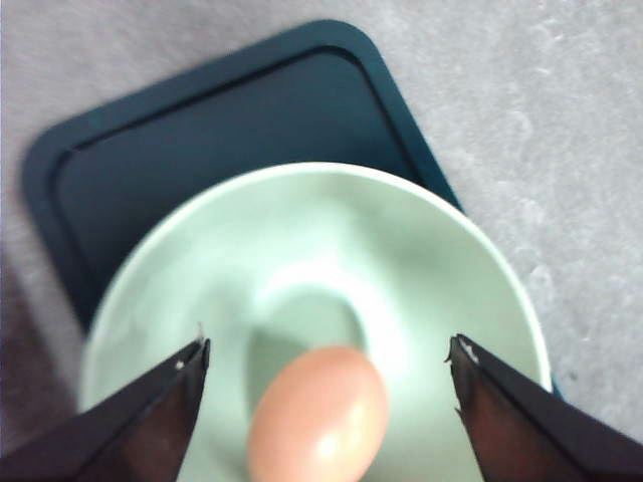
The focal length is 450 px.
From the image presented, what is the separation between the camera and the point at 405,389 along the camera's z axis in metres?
0.184

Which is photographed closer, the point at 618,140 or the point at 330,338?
the point at 330,338

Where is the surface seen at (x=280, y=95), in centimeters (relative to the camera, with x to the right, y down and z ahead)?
(-2.4, -6.6, 20.8)

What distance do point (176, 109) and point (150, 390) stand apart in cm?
14.2

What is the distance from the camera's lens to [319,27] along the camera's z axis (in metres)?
0.209

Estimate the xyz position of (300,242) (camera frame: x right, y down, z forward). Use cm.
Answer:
(-1.3, 0.1, 18.2)

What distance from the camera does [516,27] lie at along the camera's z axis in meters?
0.228

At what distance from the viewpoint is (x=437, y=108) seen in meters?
0.217

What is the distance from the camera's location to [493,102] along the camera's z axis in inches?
8.67

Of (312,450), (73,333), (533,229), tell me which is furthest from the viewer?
(533,229)

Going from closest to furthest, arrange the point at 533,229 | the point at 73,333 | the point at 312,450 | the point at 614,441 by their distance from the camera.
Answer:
the point at 614,441 → the point at 312,450 → the point at 73,333 → the point at 533,229

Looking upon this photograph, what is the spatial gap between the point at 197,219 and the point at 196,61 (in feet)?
0.333

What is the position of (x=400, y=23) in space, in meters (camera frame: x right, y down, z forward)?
(0.032, -0.105, 0.223)

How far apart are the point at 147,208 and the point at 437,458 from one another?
15.1 centimetres

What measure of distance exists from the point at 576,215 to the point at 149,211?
0.194 meters

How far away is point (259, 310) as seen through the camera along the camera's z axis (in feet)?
0.622

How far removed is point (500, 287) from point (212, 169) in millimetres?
128

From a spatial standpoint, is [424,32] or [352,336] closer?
[352,336]

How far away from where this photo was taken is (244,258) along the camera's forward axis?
0.173 meters

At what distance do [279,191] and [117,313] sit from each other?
0.205 ft

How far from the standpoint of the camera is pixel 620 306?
212 millimetres

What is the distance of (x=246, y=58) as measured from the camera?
204mm

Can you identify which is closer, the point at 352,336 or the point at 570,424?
the point at 570,424
